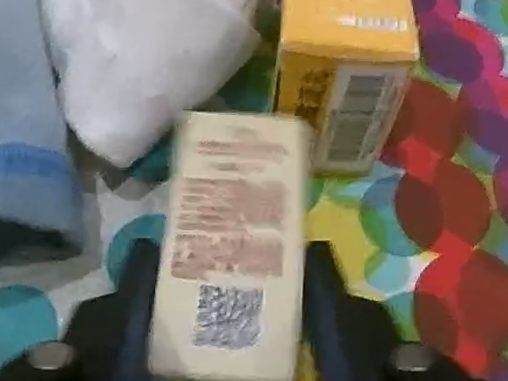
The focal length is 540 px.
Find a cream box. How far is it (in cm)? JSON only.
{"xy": [230, 249], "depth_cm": 10.7}
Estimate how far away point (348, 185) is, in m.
0.147
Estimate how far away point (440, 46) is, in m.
0.178
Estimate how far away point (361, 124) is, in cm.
12.7
